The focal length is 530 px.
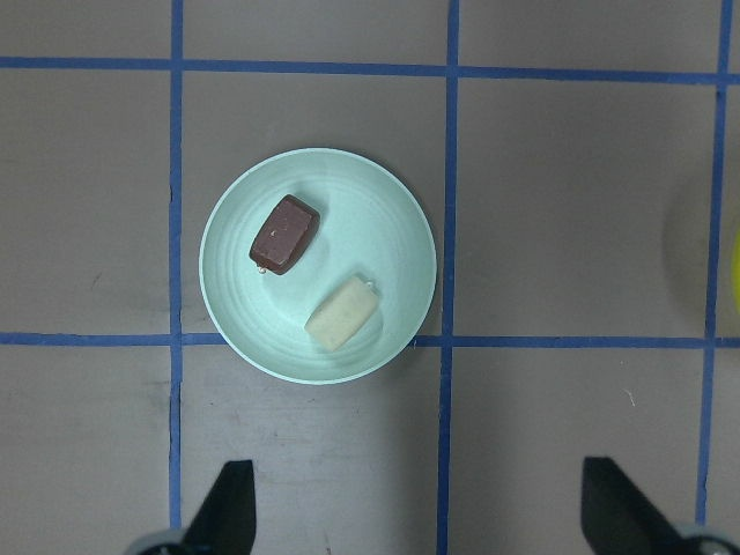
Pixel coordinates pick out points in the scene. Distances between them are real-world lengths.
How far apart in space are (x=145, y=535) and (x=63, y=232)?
283 mm

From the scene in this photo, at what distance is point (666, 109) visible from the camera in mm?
480

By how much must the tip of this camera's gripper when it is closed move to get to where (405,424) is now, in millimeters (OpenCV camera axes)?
(16, 77, 326)

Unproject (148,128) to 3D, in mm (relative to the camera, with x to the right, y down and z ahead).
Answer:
(-199, -130, 470)

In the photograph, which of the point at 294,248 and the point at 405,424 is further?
the point at 405,424

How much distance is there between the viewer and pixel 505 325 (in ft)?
1.591

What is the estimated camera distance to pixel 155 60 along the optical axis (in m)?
0.468

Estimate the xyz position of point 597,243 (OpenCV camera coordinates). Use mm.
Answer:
(201, -30, 483)

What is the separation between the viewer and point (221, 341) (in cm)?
47.8

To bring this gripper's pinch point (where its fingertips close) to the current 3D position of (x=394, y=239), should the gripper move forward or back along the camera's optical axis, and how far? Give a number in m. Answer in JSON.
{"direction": "forward", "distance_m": 0.315}

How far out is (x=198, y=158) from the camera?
473 mm

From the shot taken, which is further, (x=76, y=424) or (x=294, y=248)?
(x=76, y=424)

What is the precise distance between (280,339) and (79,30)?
0.323 m

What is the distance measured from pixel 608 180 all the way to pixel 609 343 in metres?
0.148

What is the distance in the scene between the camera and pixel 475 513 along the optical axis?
491mm

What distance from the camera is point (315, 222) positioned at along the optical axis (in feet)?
1.458

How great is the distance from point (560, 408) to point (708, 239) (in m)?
0.204

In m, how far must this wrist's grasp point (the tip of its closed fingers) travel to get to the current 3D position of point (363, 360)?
0.308

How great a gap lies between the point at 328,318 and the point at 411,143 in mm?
172

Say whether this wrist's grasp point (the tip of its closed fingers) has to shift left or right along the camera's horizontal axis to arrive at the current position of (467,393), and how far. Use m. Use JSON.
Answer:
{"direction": "right", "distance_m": 0.072}

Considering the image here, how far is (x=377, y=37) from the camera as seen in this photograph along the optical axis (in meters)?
0.472

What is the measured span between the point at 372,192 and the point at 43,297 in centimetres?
30.7

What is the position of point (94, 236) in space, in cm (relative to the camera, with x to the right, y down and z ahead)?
(-24.8, -3.5, 47.3)

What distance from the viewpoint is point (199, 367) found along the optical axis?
0.480m
